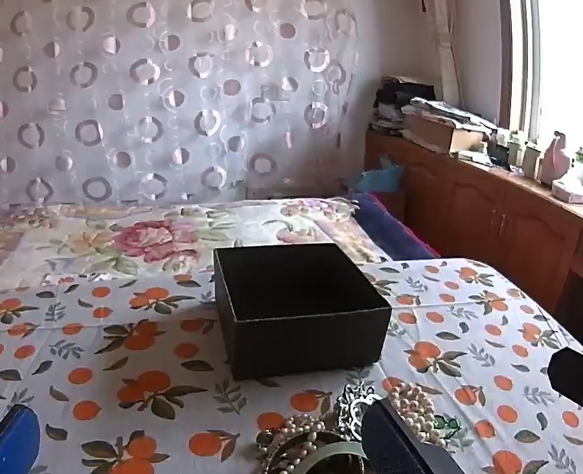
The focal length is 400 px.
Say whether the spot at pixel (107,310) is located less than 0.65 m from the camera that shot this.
yes
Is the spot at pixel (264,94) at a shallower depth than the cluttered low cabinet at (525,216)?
no
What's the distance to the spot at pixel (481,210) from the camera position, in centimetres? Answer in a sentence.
The spot at pixel (481,210) is at a depth of 159.2 cm.
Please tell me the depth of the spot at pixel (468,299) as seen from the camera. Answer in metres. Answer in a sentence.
Relative to the camera, the spot at pixel (468,299) sits at a depth of 0.450 m.
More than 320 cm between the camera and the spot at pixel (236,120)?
no
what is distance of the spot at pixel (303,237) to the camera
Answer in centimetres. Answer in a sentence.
Looking through the camera, the spot at pixel (303,237) is about 128.7 cm away.
